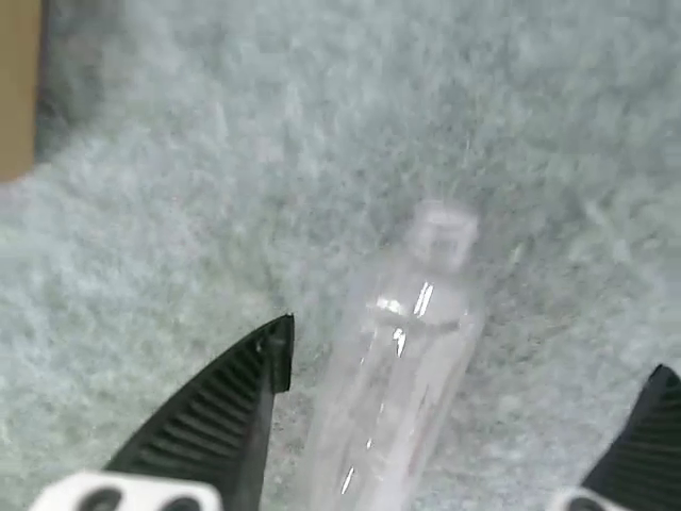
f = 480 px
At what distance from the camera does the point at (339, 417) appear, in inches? Roughly 7.5 inches from the viewpoint.
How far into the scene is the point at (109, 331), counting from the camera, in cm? It's roughly 17.7 centimetres from the lens.
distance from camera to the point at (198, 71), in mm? 145 millimetres from the camera.
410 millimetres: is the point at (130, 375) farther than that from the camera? no
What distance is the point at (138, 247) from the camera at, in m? Approximately 0.165 metres.
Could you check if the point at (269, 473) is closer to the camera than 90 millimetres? no
